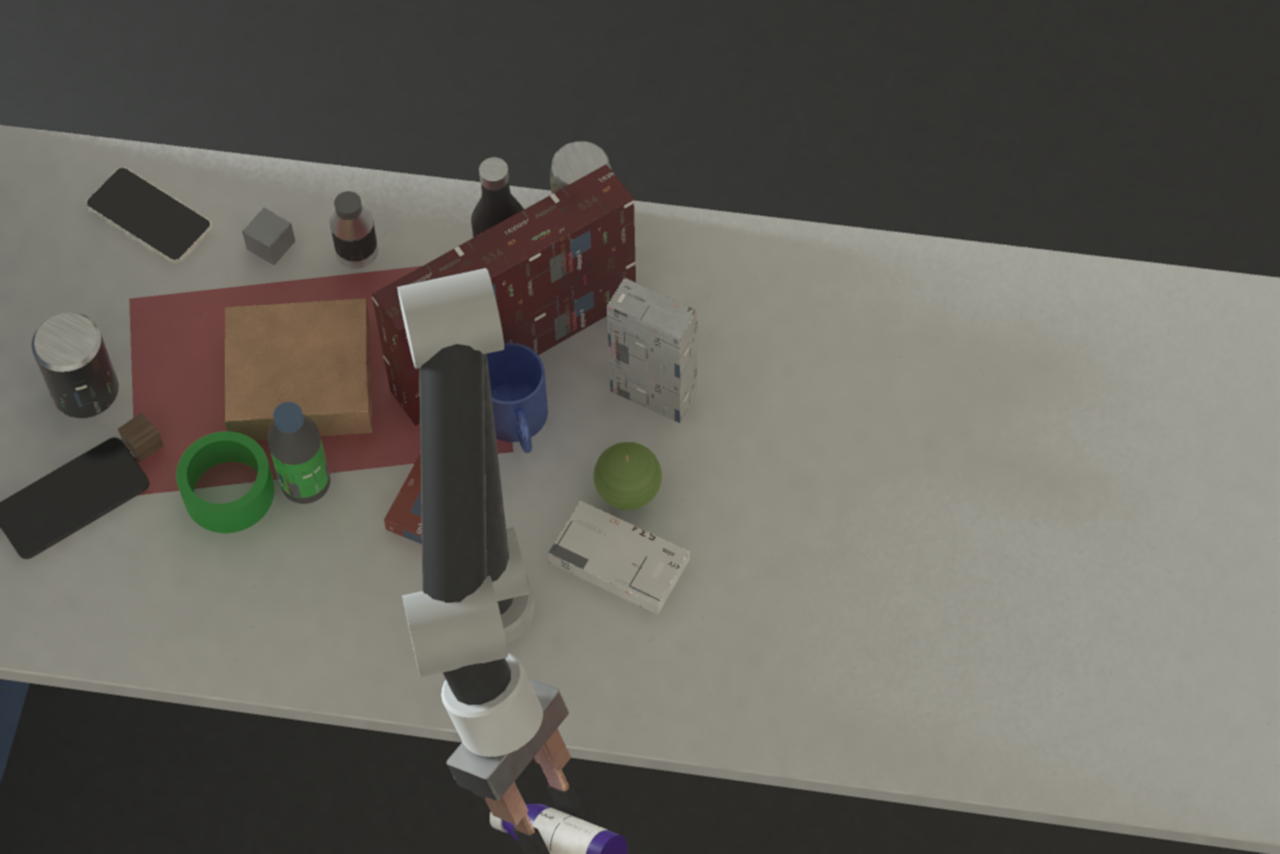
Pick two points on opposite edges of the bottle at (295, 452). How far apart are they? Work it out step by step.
Real span ≈ 5.2 cm
Edge pixels: (273, 458), (322, 446)
Span in the image = √((322 − 273)² + (458 − 446)²) = 50 px
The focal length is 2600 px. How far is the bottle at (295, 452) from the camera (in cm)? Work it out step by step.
Distance = focal length × real span ÷ span in the image = 2600 × 5.2 ÷ 50 = 270.4 cm
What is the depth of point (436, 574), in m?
2.158
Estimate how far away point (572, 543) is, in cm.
274.0
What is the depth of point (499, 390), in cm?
285.3
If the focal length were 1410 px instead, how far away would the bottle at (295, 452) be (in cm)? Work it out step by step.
Distance = focal length × real span ÷ span in the image = 1410 × 5.2 ÷ 50 = 146.6 cm
